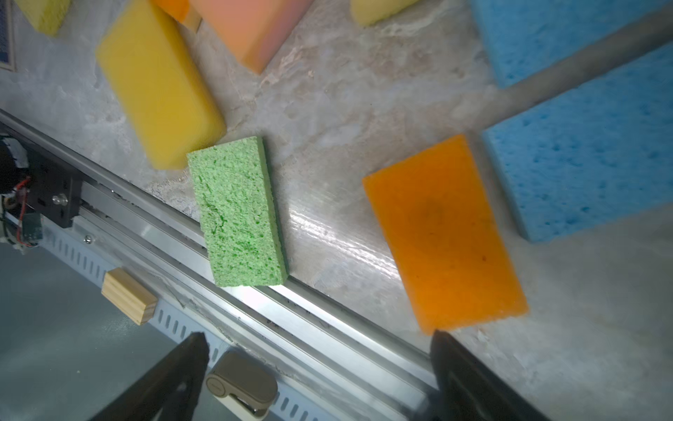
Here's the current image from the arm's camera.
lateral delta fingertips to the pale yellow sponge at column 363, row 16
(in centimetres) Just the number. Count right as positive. 3
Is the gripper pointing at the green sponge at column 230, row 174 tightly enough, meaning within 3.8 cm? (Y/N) N
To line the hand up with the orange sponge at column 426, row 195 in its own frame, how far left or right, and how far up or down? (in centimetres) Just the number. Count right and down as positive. [7, -3]
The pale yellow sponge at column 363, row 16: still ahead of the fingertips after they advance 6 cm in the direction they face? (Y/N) Y
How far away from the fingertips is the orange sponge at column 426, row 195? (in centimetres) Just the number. 11
